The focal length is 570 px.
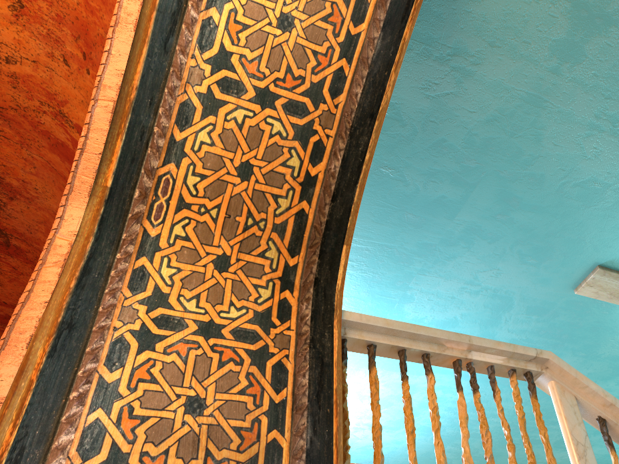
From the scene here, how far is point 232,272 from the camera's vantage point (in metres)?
2.67

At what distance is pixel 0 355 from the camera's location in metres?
2.17

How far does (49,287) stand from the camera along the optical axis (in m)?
2.39

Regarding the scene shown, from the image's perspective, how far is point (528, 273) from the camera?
452 centimetres

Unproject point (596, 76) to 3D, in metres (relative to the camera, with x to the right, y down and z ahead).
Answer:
(1.74, -0.98, 3.30)

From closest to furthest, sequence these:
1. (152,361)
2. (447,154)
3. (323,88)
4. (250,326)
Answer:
(152,361), (250,326), (323,88), (447,154)

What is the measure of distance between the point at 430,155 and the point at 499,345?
1426 millimetres

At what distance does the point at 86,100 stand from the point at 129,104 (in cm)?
167

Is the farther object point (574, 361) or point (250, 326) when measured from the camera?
point (574, 361)

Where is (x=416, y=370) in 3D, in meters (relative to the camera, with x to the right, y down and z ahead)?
(1.06, 1.37, 5.49)

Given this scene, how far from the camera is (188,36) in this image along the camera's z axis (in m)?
2.69

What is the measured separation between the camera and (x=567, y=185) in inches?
152

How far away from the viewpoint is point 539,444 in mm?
6684

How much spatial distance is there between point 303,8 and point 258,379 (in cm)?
166

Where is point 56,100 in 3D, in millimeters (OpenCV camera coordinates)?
(-1674, -883, 4386)

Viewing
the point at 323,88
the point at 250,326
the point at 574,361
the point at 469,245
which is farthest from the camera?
the point at 574,361

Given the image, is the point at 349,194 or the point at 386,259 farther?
the point at 386,259

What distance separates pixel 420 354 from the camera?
2.83 meters

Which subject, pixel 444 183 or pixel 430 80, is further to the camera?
pixel 444 183

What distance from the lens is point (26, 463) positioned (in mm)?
1920

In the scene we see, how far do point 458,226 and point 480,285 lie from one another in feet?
2.49

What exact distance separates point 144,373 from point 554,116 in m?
2.80

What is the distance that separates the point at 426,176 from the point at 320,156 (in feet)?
4.12
